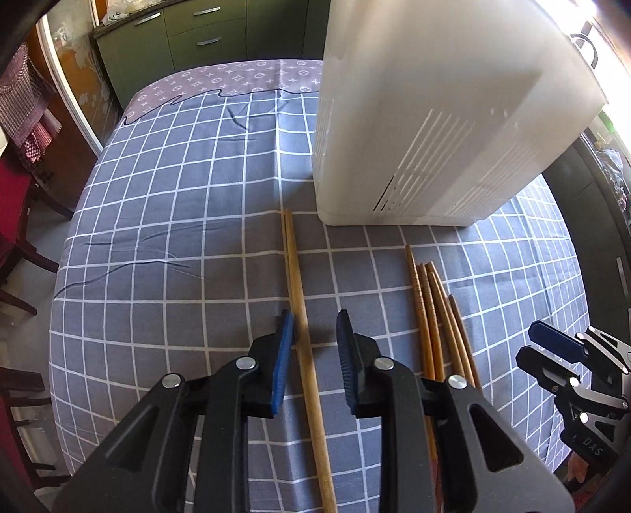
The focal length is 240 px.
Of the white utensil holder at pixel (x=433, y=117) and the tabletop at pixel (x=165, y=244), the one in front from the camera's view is the white utensil holder.
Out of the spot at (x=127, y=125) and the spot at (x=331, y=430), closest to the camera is the spot at (x=331, y=430).
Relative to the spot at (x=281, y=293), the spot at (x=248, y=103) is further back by 6cm.
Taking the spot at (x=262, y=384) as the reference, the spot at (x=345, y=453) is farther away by 3cm.
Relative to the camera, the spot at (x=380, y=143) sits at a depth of 8cm.
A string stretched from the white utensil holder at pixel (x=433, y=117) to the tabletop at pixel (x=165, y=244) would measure 16cm.
